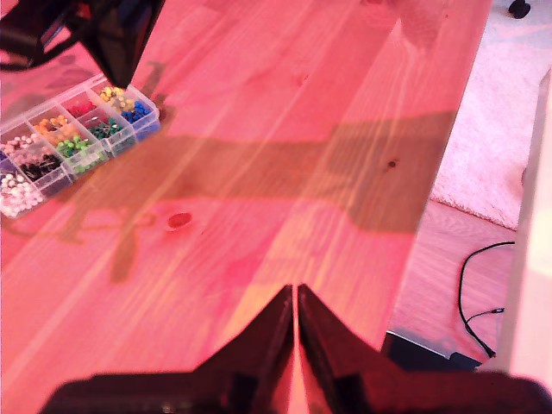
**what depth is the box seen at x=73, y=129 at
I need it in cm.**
The box seen at x=73, y=129 sits about 28.5 centimetres away.

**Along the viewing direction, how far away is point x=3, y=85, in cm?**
32.1 centimetres, roughly.

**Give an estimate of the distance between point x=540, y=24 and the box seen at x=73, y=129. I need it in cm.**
Just about 212.8 centimetres.

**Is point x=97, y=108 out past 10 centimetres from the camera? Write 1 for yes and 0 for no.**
1

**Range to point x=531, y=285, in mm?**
The camera is 244 millimetres from point x=531, y=285.

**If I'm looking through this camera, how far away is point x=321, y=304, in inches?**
That's 4.5 inches.

